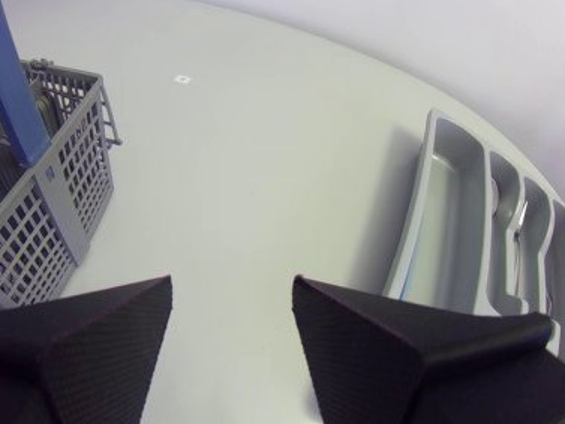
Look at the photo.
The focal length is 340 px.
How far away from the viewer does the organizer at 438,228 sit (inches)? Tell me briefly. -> The organizer at 438,228 appears at a camera distance of 13.7 inches.
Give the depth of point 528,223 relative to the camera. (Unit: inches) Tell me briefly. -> Relative to the camera, point 528,223 sits at a depth of 15.1 inches.
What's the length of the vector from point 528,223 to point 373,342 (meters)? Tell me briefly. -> As the crow flies, point 528,223 to point 373,342 is 0.451 meters.
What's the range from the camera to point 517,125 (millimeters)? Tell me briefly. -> Along the camera's viewing axis, point 517,125 is 572 millimeters out.
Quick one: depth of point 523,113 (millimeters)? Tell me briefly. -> The distance from the camera to point 523,113 is 548 millimeters.
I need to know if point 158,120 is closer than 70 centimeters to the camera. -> Yes
